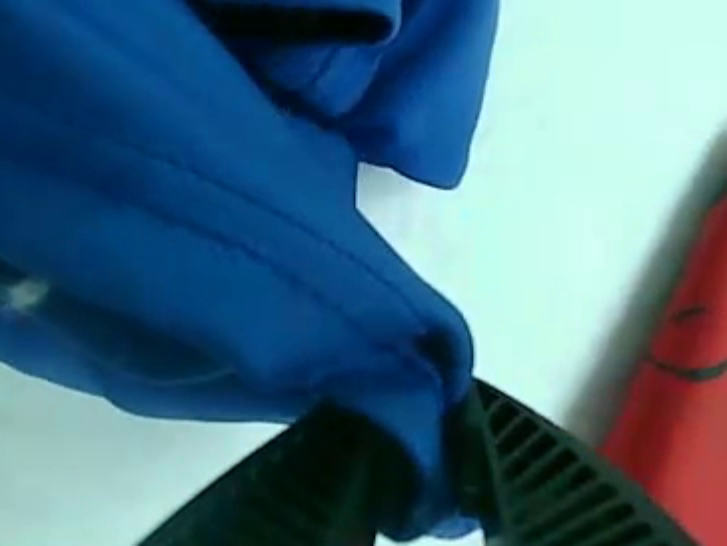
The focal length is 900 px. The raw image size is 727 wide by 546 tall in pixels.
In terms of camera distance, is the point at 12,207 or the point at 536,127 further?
the point at 536,127

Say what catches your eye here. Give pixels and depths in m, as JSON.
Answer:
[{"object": "blue shirt", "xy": [126, 175], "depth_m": 0.116}]

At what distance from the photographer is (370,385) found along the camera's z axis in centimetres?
12.3

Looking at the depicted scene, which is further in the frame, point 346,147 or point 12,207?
point 346,147

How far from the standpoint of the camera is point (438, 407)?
0.12m

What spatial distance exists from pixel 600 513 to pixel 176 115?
0.07m

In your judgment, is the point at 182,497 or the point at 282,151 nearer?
the point at 282,151

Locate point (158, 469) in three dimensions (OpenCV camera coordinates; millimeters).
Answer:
(-40, 39, 186)

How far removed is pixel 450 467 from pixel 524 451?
0.02 meters

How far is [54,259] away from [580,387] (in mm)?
121

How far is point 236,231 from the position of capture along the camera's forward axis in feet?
0.38

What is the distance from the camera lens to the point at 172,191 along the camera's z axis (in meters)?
0.12

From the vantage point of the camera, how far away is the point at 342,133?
0.17 meters

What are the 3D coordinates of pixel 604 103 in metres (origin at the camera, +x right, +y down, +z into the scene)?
(0.053, -0.038, 0.195)

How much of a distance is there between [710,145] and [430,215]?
0.07m

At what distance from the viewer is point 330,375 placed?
0.12m

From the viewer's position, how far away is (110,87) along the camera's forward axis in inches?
4.48

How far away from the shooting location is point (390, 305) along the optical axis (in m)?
0.12
